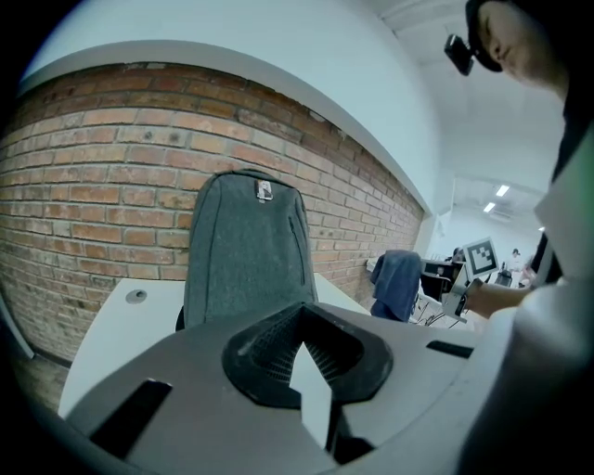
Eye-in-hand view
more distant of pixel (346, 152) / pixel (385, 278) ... pixel (346, 152)
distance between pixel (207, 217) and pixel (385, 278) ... 15.7 inches
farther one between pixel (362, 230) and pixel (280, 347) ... pixel (362, 230)
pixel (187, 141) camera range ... 11.2 inches
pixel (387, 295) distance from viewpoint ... 10.4 inches
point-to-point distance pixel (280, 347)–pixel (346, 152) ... 28.6 inches
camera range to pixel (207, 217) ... 9.8 inches
